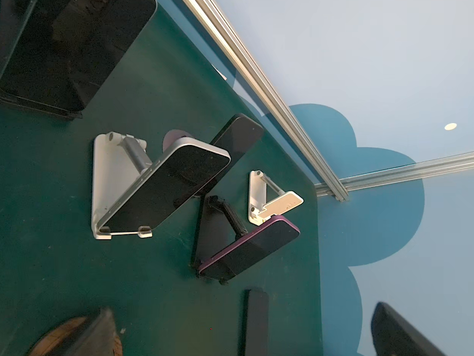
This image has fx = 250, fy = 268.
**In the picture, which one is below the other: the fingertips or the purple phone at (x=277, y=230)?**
The fingertips appear below the purple phone at (x=277, y=230) in the picture.

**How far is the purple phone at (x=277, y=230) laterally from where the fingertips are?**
I'd say 1.9 in right.

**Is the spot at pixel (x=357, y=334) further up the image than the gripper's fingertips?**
No.

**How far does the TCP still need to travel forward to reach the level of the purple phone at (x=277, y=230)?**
8.1 in from the fingertips.

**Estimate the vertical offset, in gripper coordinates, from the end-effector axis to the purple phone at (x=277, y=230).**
It's 5.3 in down.

